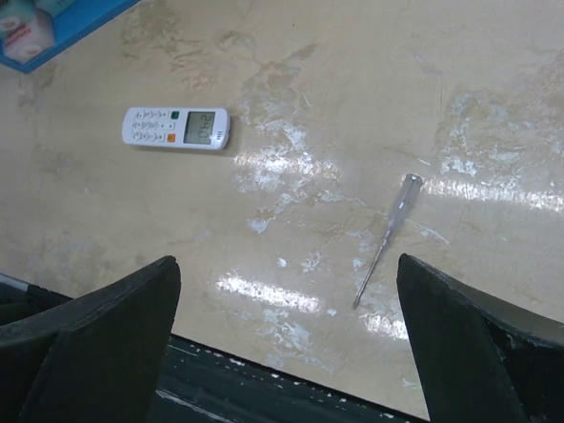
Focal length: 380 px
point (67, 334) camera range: 0.08 metres.
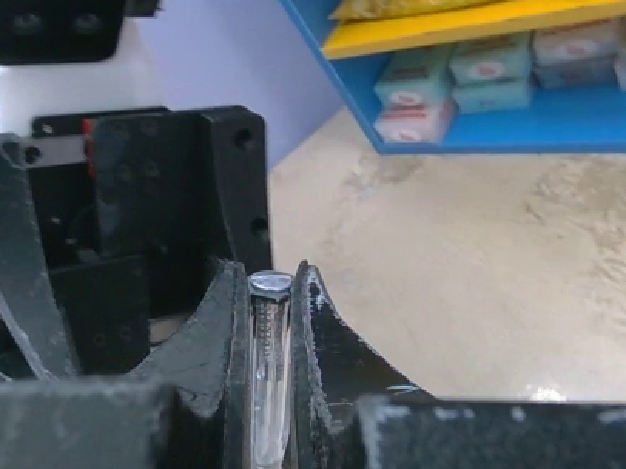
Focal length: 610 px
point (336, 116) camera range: 0.74 metres.
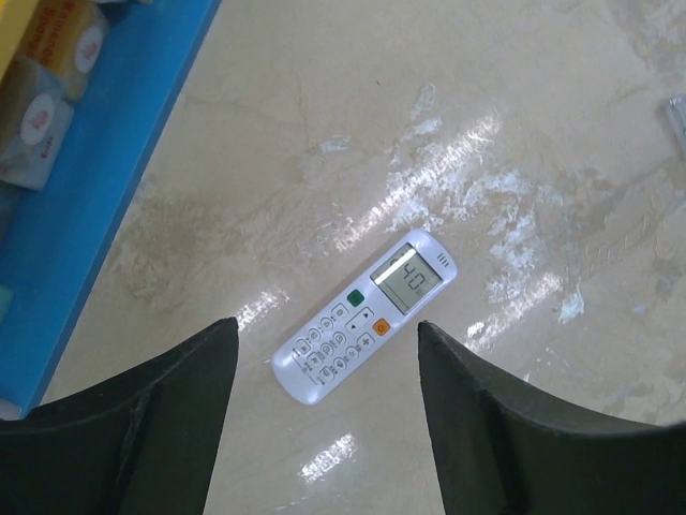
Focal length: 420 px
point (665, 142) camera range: 0.31 metres.
